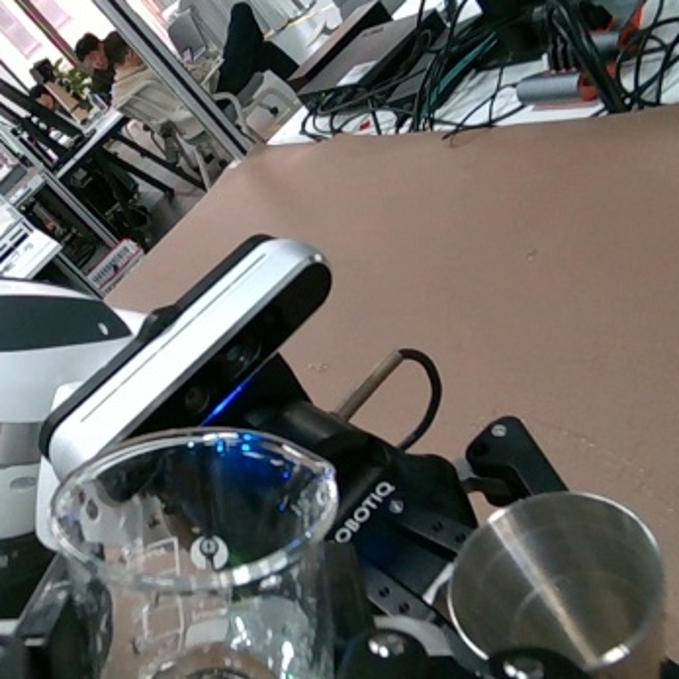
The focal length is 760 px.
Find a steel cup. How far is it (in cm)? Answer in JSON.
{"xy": [556, 582], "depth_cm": 19.3}
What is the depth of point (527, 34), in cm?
91.5
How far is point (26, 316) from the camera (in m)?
0.346
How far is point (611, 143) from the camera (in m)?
0.658
